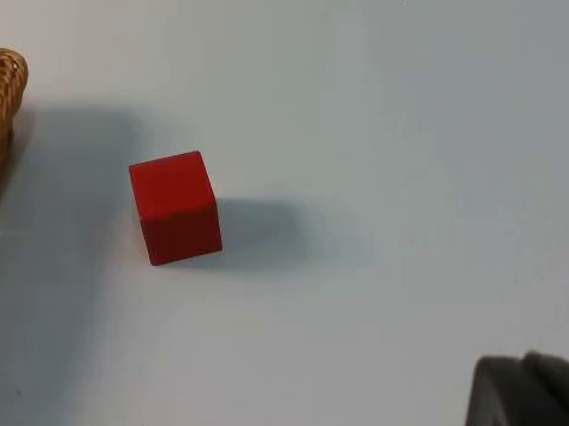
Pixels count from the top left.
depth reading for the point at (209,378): 17.1 inches
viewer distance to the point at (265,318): 18.1 inches
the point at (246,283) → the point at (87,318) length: 4.1 inches
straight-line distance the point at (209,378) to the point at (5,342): 5.2 inches
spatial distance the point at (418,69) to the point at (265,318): 10.8 inches
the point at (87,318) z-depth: 18.2 inches
